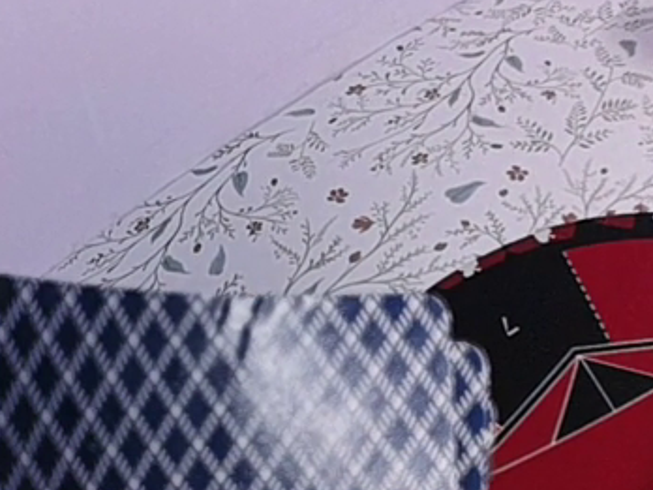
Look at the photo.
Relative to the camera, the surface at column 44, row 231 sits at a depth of 51.7 cm.
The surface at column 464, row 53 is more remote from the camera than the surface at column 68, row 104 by 12.7 cm.
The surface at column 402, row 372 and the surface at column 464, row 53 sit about 59.7 cm from each other.
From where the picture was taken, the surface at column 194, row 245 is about 50.9 cm away.
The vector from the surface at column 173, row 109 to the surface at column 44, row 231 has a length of 15.6 cm.
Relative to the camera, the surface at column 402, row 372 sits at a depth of 5.8 cm.
